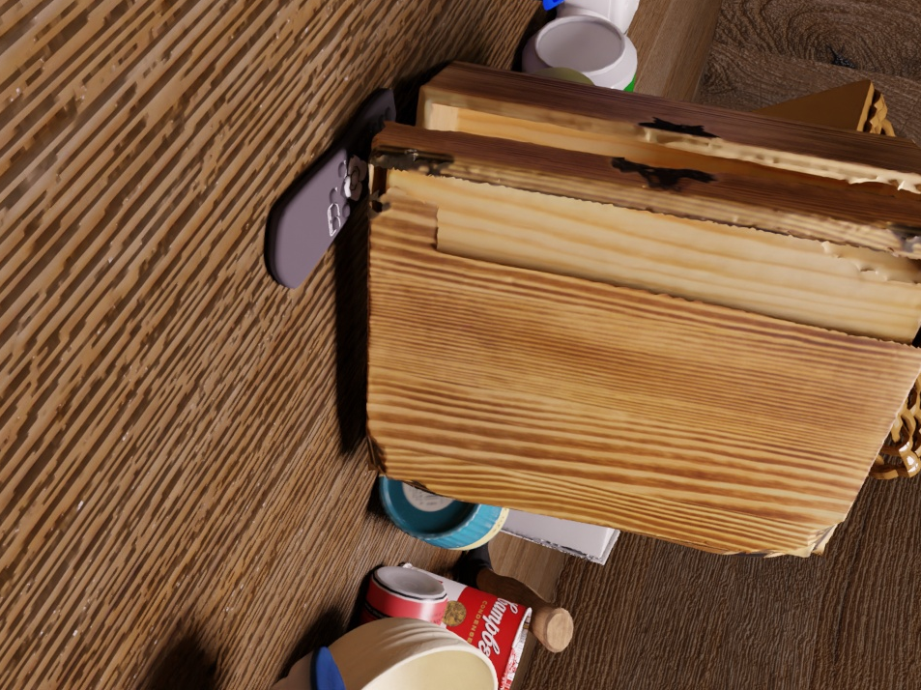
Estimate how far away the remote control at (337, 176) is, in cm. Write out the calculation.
Edges: (393, 91), (269, 273)
Real size across the line of sight ≈ 10.5 cm
Apparent size = sqrt((393 - 269)^2 + (273 - 91)^2) = 220 px
Focal length ≈ 890 px
Depth = focal length * real size / apparent size = 890 * 10.5 / 220 = 42.5 cm
